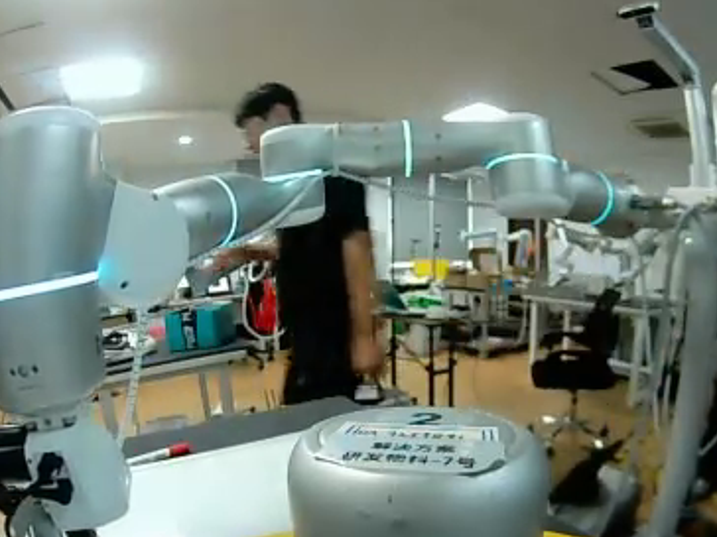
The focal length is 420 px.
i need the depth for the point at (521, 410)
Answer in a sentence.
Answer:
The point at (521, 410) appears at a camera distance of 2631 millimetres.
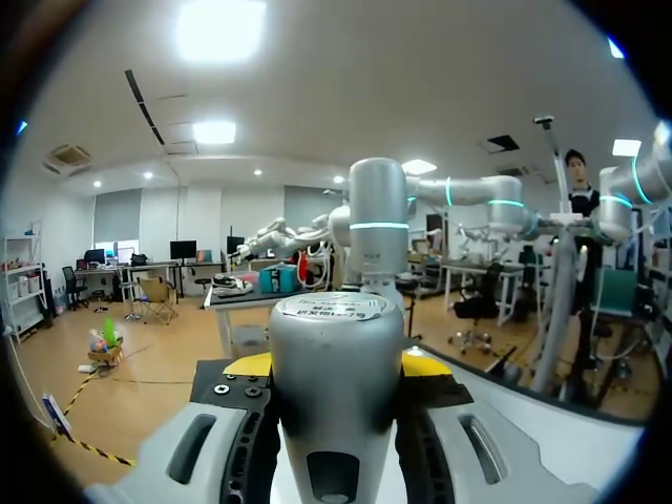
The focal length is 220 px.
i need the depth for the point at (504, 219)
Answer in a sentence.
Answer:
The point at (504, 219) appears at a camera distance of 540 millimetres.
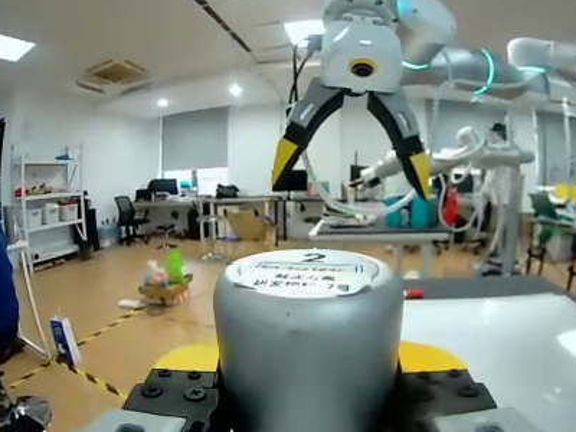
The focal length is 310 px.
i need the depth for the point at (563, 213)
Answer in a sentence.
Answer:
The point at (563, 213) appears at a camera distance of 2899 millimetres.
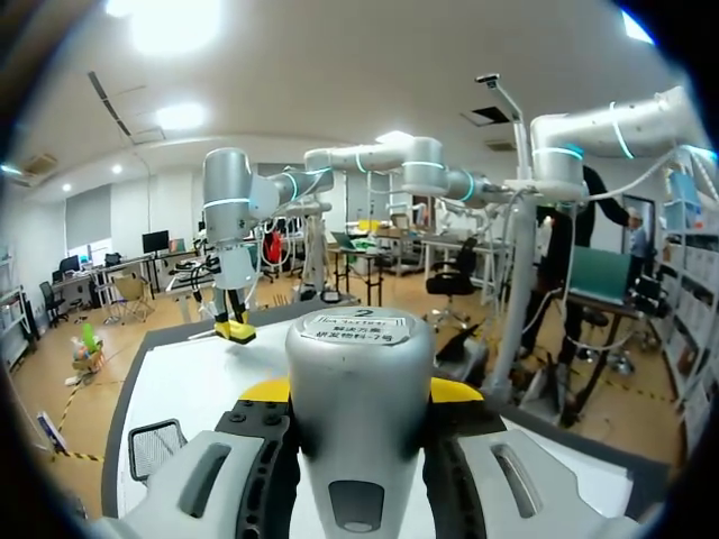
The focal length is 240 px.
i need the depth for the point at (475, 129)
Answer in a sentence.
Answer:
The point at (475, 129) appears at a camera distance of 2963 millimetres.
